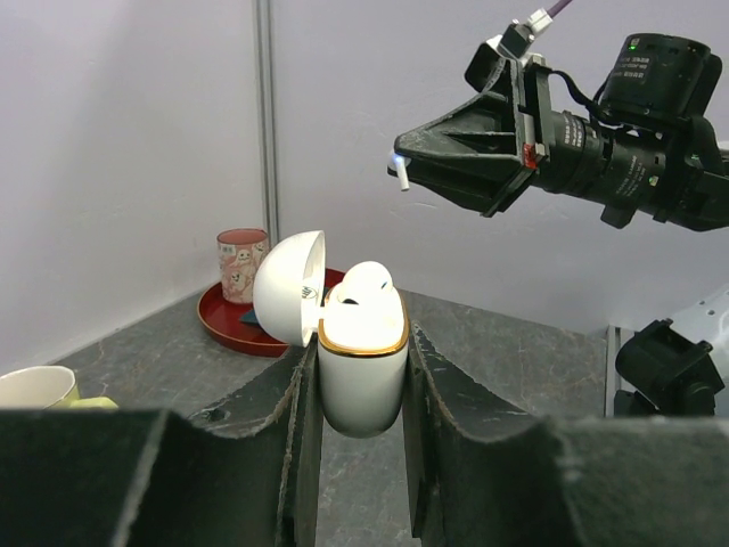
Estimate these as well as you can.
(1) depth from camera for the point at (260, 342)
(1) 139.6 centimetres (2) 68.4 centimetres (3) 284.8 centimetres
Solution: 2
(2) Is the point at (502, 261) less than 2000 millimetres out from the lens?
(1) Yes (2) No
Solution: 1
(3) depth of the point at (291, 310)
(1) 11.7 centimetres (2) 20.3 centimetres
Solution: 1
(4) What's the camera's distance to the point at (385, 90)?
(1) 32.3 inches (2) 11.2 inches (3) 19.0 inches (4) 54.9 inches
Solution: 1
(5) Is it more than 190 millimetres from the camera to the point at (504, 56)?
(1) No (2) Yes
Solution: 2
